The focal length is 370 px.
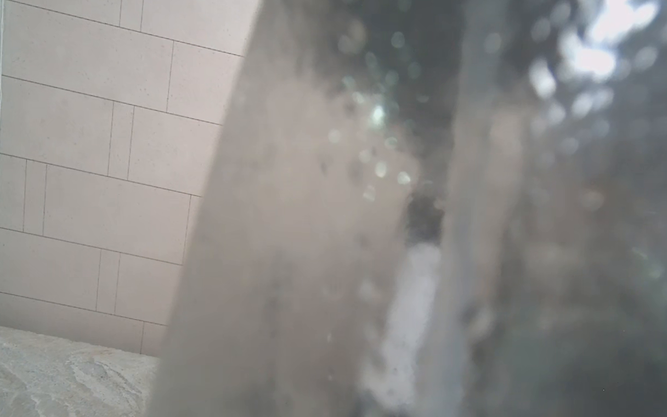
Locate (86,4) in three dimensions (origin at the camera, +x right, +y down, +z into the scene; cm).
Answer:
(-41.1, -31.6, 70.2)

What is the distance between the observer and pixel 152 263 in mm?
714

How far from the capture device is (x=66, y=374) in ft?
1.957

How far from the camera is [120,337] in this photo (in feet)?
2.370

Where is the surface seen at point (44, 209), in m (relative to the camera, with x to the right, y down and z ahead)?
(-0.519, 0.006, 0.720)

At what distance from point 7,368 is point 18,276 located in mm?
195

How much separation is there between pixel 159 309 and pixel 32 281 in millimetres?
235

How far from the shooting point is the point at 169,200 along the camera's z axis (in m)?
0.708

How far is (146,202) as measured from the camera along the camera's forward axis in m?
0.710

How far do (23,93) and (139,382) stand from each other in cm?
51.0

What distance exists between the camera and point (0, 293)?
2.398ft

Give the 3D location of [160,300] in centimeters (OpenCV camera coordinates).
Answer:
(-32.3, 16.7, 71.6)

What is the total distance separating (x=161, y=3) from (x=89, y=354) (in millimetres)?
579

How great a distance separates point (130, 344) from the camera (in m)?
0.722

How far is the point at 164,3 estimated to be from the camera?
27.41 inches

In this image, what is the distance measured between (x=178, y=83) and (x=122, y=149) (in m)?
0.150

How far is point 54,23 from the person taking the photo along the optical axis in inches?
27.77

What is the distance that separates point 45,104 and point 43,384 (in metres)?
0.442
